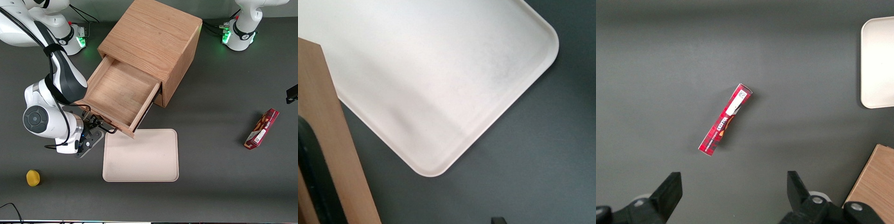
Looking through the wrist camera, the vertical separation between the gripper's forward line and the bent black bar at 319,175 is 40 millimetres up.
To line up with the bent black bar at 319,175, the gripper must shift left.
